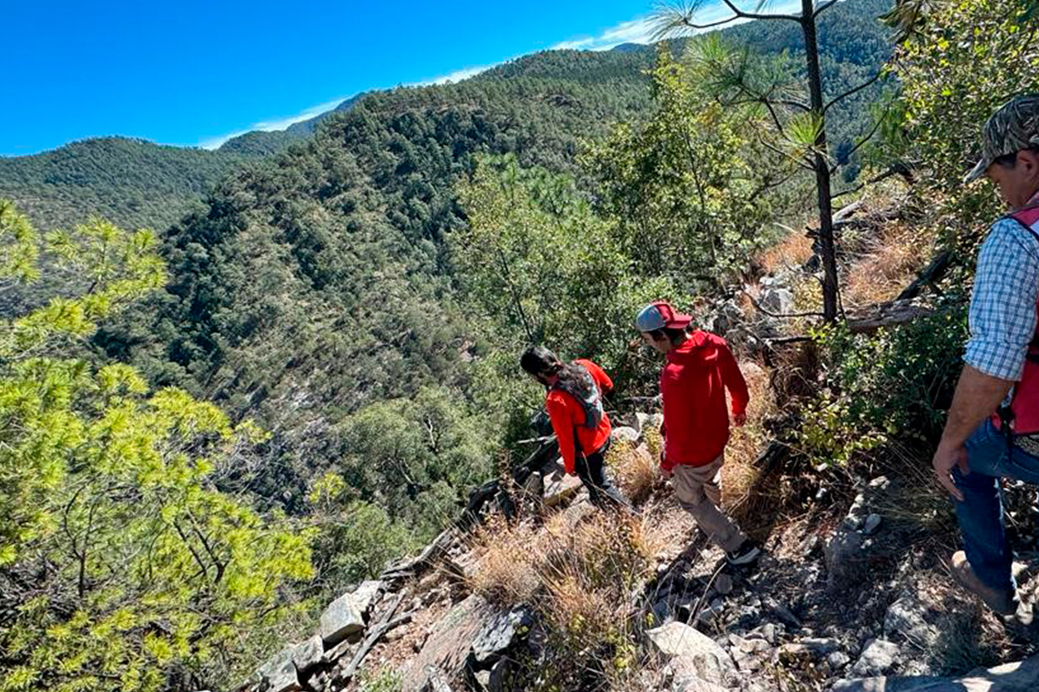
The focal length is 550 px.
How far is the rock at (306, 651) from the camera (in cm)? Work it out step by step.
Edge pixels: (293, 662), (323, 645)
Actual size ≈ 28.4 cm
Size in the image = √((323 − 293)² + (662 − 645)²) = 34 px
Distance from the camera = focal length × actual size ÷ size in the image = 550 × 28.4 ÷ 34 = 459.4 cm
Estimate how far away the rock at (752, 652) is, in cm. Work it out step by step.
Edge pixels: (728, 650), (771, 650)
Actual size ≈ 18.1 cm
Size in the image = 771 − 728 = 43 px
Distance from the camera = focal length × actual size ÷ size in the image = 550 × 18.1 ÷ 43 = 231.5 cm
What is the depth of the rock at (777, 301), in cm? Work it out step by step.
Edge pixels: (757, 301), (793, 302)
Actual size ≈ 34.2 cm
Size in the image = √((793 − 757)² + (302 − 301)²) = 36 px
Distance from the camera = focal length × actual size ÷ size in the image = 550 × 34.2 ÷ 36 = 522.5 cm
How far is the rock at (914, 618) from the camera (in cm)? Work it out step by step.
Edge pixels: (885, 611), (938, 633)
Actual size ≈ 20.8 cm
Size in the image = √((938 − 885)² + (633 − 611)²) = 57 px
Distance from the camera = focal length × actual size ÷ size in the image = 550 × 20.8 ÷ 57 = 200.7 cm
